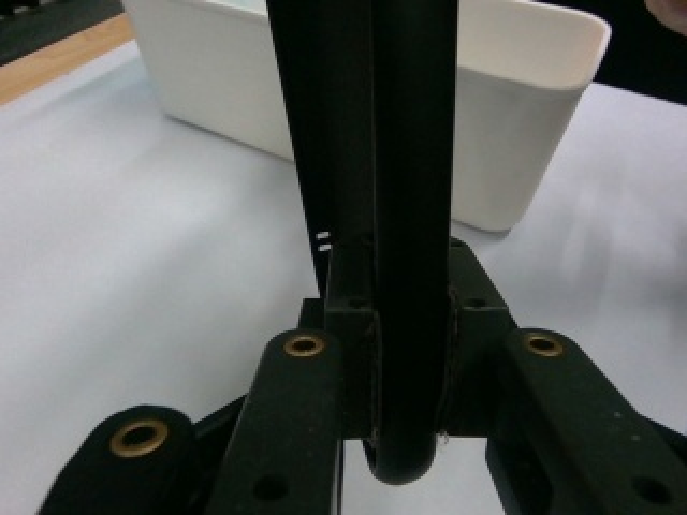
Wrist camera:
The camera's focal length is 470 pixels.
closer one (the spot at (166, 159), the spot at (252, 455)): The spot at (252, 455).
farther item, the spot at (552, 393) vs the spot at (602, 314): The spot at (602, 314).
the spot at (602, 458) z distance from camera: 0.050 meters.
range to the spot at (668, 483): 0.047 meters.
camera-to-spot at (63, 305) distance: 0.227 meters.
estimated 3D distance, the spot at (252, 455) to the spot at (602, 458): 0.039 meters.
